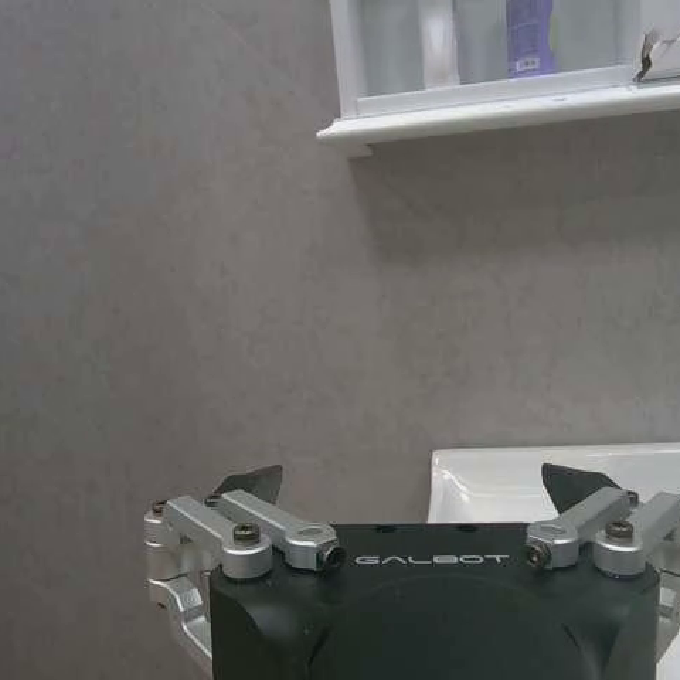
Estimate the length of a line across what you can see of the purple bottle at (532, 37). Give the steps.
Physical span ≈ 4.0 cm
Edge pixels: (508, 39), (550, 37)
Apparent span = √((550 - 508)² + (39 - 37)²) = 42 px
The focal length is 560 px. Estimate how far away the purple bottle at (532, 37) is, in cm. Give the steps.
Distance from the camera = focal length · physical span / apparent span = 560 · 4.0 / 42 = 53.3 cm
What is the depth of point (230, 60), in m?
0.642
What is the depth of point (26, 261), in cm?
73.6
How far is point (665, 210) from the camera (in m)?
0.605
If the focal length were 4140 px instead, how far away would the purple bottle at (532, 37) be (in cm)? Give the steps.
Distance from the camera = focal length · physical span / apparent span = 4140 · 4.0 / 42 = 394.3 cm
